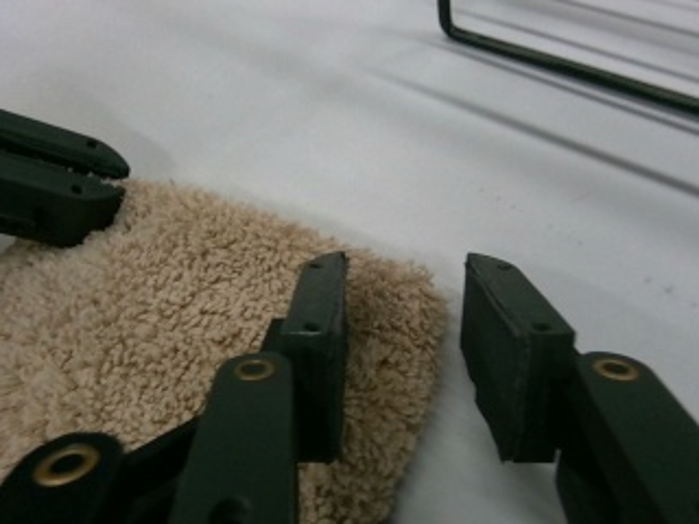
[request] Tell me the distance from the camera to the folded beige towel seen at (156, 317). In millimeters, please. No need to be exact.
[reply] about 103 mm
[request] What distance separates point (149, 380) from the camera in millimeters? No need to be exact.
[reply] about 96 mm
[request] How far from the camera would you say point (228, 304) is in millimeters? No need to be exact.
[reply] about 103 mm
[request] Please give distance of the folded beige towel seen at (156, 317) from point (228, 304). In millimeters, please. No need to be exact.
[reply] about 16 mm
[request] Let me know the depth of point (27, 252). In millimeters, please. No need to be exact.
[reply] about 136 mm
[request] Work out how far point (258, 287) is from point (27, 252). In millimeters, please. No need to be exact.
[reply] about 78 mm
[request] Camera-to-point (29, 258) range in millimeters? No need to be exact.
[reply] about 134 mm
